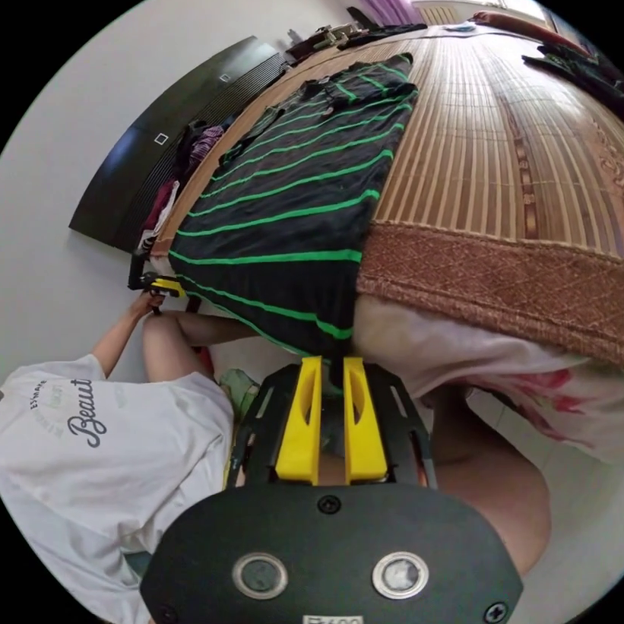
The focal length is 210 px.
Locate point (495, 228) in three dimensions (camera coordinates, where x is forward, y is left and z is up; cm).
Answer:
(14.0, -16.1, 8.0)

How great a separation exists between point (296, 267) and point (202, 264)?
12.66 inches

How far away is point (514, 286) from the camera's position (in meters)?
0.12

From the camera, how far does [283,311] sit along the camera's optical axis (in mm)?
307

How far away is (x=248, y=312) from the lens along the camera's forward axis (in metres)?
0.40

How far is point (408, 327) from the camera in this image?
17.8 centimetres

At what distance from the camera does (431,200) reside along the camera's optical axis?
18.8cm

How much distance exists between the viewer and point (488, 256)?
0.14 meters

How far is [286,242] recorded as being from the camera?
30.2 cm

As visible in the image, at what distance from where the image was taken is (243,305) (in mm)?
403

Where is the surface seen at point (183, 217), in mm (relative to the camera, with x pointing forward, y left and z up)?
(793, 554, 411)

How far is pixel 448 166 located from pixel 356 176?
4.86 inches

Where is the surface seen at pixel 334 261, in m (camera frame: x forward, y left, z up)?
(0.232, -0.025, 0.056)

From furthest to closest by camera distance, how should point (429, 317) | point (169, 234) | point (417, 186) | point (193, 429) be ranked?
point (169, 234)
point (193, 429)
point (417, 186)
point (429, 317)

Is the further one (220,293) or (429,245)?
(220,293)

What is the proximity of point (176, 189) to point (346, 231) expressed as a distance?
4.739ft

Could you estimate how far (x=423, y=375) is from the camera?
18.0cm

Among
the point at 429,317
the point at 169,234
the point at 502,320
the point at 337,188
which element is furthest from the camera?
the point at 169,234

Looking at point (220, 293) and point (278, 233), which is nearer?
point (278, 233)

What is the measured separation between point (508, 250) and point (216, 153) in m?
1.32

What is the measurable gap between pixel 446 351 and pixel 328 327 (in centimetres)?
12.7

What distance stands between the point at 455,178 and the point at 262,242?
0.29 m

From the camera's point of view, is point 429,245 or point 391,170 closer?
point 429,245
